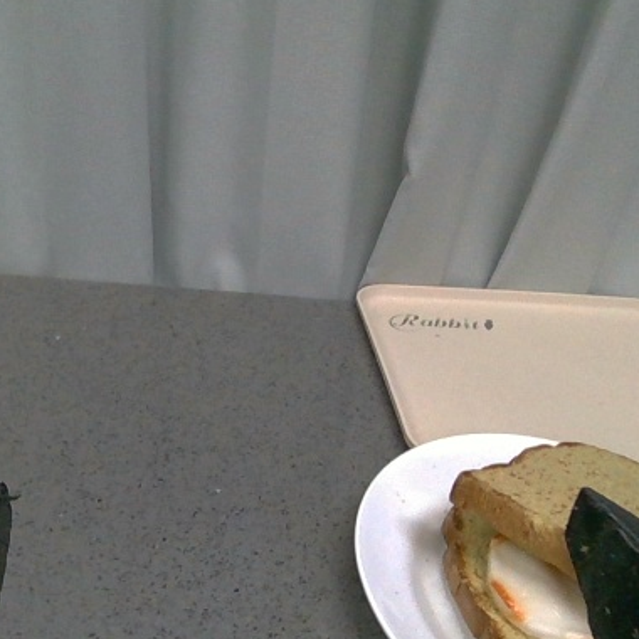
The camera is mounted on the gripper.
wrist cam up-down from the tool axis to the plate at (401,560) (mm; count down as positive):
197
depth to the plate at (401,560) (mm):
362
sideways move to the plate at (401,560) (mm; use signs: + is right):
87
